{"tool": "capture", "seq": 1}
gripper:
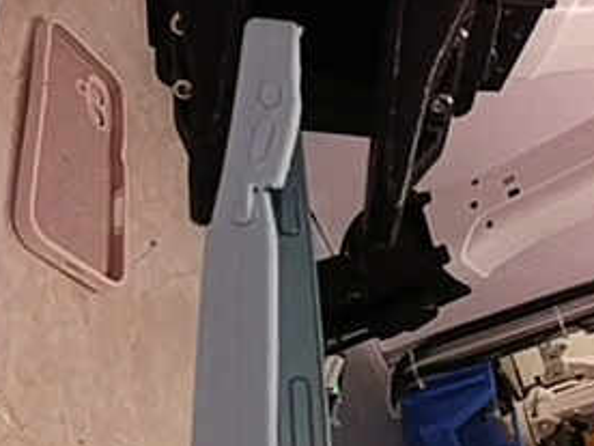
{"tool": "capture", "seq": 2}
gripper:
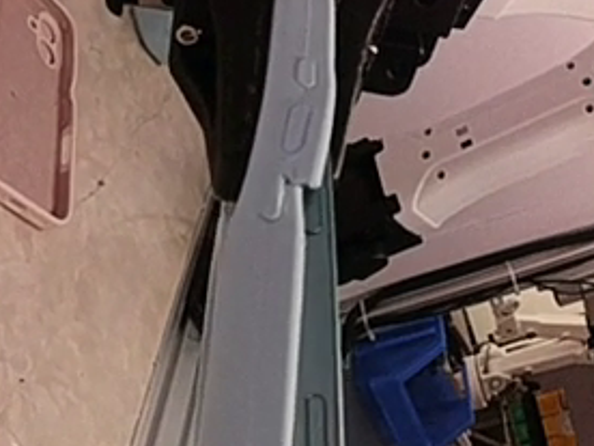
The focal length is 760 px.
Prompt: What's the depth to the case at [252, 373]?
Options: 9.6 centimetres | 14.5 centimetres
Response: 9.6 centimetres

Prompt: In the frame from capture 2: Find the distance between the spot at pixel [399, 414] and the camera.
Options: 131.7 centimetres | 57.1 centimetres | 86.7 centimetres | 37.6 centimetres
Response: 86.7 centimetres

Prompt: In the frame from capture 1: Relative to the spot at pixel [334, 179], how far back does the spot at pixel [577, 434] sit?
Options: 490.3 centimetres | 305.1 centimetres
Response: 305.1 centimetres

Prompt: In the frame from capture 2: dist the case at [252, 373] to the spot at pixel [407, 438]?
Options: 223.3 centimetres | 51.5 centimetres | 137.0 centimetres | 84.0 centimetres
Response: 84.0 centimetres

